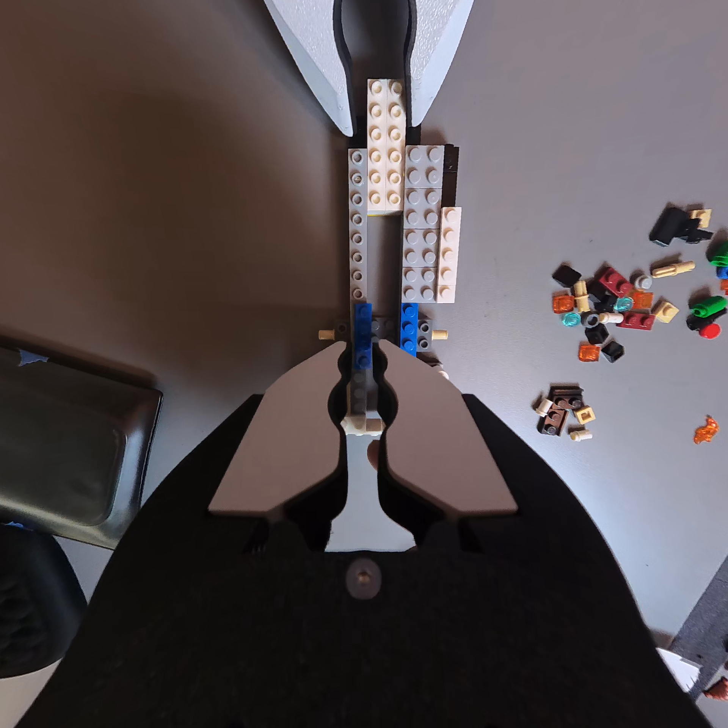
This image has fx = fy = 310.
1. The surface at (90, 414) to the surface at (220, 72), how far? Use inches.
6.9 in
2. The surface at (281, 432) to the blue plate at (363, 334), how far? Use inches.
3.0 in
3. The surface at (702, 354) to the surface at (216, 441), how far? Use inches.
9.4 in
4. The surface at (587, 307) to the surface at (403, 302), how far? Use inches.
3.7 in
